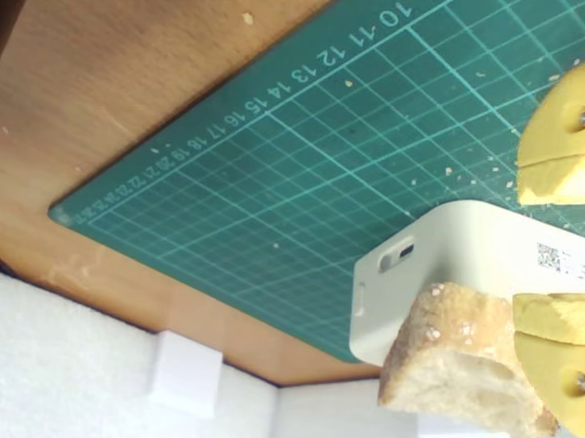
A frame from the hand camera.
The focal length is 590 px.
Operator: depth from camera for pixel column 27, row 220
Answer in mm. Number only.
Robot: 416
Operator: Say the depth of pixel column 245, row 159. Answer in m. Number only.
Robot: 0.322
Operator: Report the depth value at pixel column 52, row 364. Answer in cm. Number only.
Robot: 49.5
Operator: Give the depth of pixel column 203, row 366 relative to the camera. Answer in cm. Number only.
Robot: 60.1
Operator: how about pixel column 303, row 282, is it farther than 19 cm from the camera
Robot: Yes.
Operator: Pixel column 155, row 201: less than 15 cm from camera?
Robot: No.
